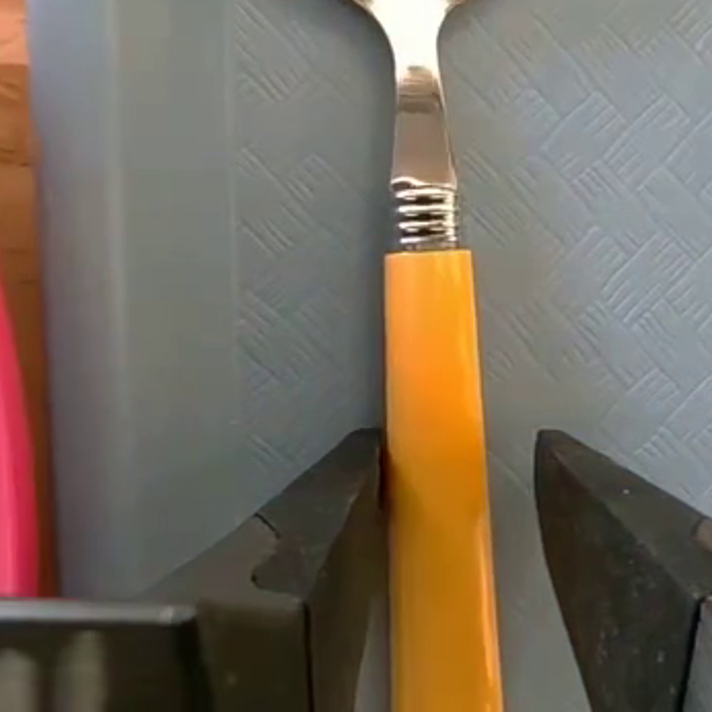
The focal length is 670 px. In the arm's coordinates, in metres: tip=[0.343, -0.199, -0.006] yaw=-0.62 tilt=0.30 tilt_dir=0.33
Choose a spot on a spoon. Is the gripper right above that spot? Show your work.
Spoon: pixel (443, 581)
Where the gripper would land: (465, 463)
Offset right in the picture ≈ -0.007 m
Offset up in the picture ≈ -0.013 m
Picture right, in the arm's axes = (cos(yaw), sin(yaw)) = (cos(-0.62), sin(-0.62)) = (0.814, -0.581)
Picture up, in the arm's axes = (-sin(yaw), cos(yaw)) = (0.581, 0.814)
Move = offset right * picture right + offset up * picture up = -0.007 * (0.814, -0.581) + (-0.013) * (0.581, 0.814) = (-0.013, -0.007) m
Target = tip + move = (0.343, -0.199) + (-0.013, -0.007) = (0.330, -0.206) m
Length of the move = sqrt((-0.013)^2 + (-0.007)^2) = 0.015 m
Lined up (within 0.02 m)? 0.015 < 0.02, so yes
